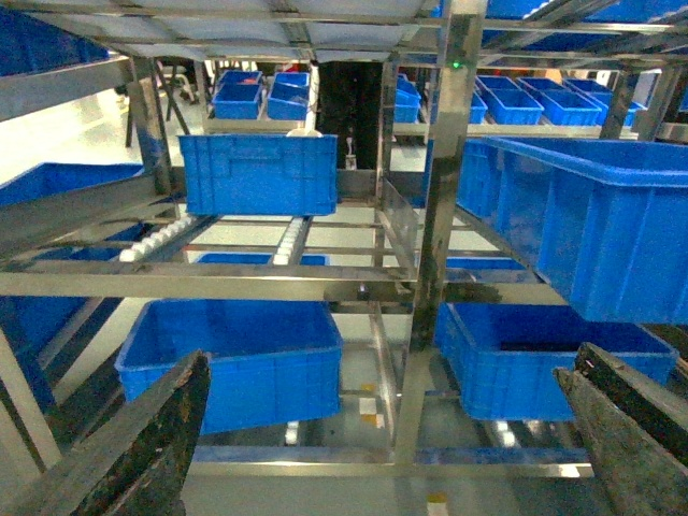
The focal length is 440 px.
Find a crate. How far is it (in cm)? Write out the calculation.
Location: (240, 174)
Edge pixels: (186, 175), (335, 175)
Size in pixels = 335 - 186 = 149 px
Real size ≈ 29.6 cm
Distance = focal length * real size / size in pixels = 440 * 29.6 / 149 = 87.4 cm
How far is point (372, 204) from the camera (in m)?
1.219
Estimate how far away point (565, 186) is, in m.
0.535
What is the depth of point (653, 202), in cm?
43.3
